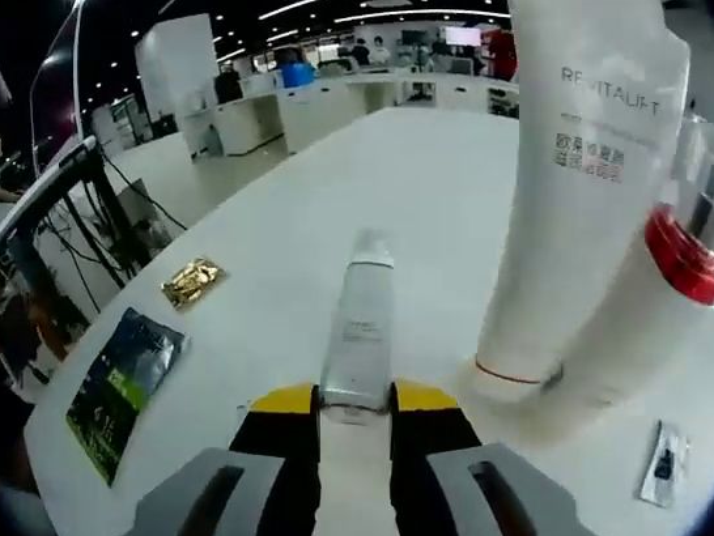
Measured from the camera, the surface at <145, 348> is 0.185 meters away.
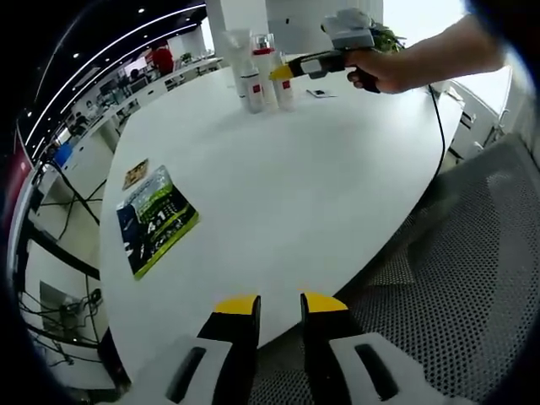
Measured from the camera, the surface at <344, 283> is 0.136 meters away.
